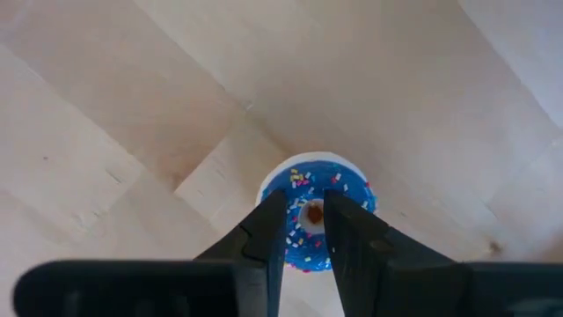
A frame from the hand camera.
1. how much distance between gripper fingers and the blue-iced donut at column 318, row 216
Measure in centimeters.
0.5
